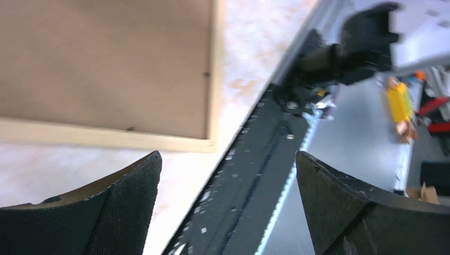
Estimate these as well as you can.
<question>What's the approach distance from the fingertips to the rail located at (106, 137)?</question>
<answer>4.8 cm</answer>
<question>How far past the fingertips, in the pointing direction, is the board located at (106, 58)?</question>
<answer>11.3 cm</answer>
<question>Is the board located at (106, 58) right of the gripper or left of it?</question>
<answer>left</answer>
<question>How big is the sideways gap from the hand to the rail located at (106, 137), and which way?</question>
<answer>11.4 cm to the left</answer>
